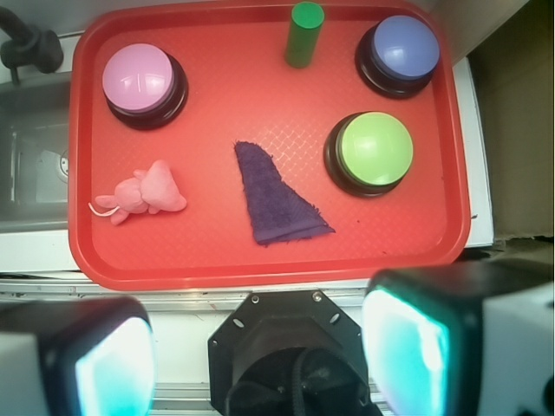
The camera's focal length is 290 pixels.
**Question:** Locate the purple cloth with one point.
**Answer:** (273, 196)

**Question:** Report the depth value at the surface at (238, 71). Measure in centimetres. Write numbers in words.
**Answer:** thirty centimetres

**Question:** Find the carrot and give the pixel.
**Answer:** not in the image

